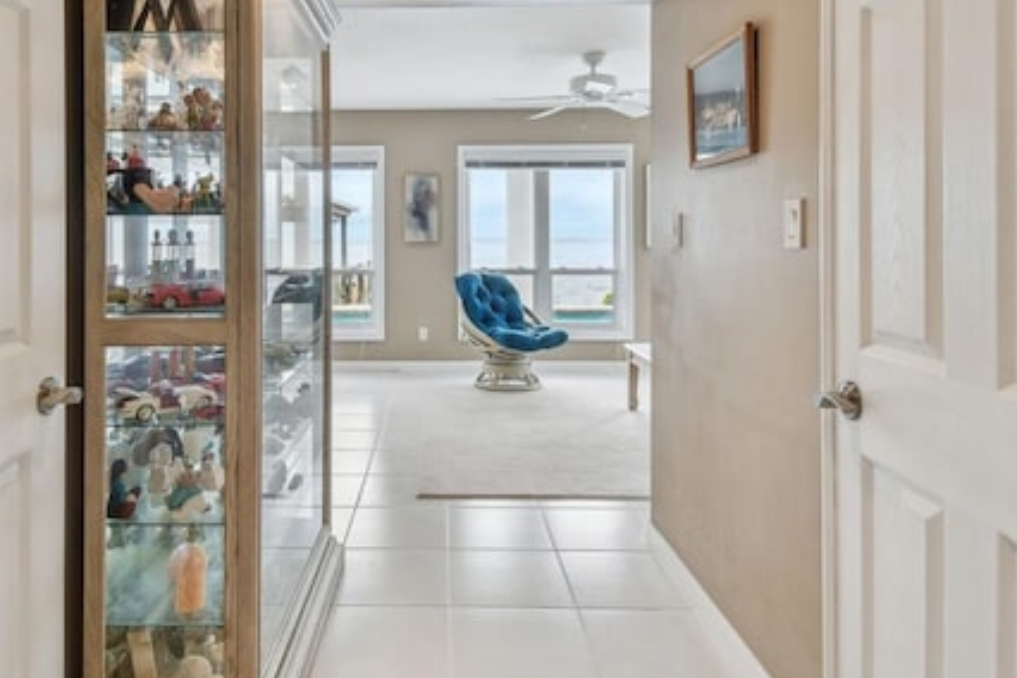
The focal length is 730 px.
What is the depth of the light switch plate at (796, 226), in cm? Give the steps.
Opposite edges: (795, 198), (795, 249)
Real span ≈ 12.4 cm
Span in pixels = 249 − 198 = 51 px
Distance = focal length × real span ÷ span in pixels = 730 × 12.4 ÷ 51 = 177.5 cm
